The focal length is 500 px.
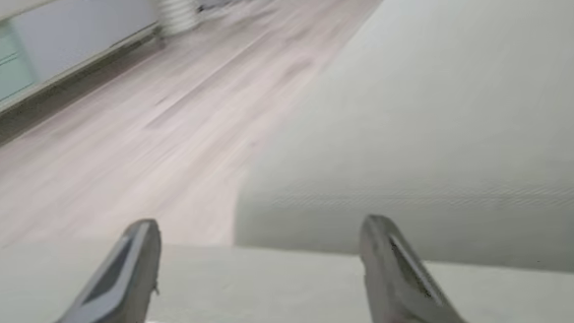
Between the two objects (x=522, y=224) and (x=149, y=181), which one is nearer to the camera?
(x=522, y=224)

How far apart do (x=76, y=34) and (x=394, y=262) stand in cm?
276.4

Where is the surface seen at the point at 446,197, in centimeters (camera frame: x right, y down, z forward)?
(14.0, 3.3, 45.1)

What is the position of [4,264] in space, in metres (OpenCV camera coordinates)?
(-0.278, 0.101, 0.469)

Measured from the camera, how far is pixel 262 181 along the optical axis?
0.550 m

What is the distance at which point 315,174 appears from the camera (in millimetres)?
521

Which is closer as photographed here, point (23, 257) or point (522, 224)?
point (522, 224)

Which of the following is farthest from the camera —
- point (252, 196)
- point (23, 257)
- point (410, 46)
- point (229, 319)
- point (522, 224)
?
point (410, 46)

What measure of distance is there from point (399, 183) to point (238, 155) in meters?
1.005

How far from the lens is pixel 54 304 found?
37.1cm

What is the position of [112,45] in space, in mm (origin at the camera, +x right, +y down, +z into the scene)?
(-972, -645, 2768)

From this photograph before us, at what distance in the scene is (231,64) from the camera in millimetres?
2390

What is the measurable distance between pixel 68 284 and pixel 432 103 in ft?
1.318

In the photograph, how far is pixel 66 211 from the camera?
139.7 centimetres

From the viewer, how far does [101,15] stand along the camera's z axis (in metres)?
2.697

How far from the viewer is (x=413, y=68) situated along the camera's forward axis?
64.1 cm

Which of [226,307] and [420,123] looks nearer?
[226,307]

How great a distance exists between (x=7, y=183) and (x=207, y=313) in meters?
1.712

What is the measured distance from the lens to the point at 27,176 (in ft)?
5.733

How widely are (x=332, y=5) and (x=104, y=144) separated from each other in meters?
1.696

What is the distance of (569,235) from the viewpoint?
0.407 m

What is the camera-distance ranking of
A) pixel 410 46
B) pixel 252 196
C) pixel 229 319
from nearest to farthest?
pixel 229 319 < pixel 252 196 < pixel 410 46

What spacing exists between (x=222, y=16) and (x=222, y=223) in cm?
273.3
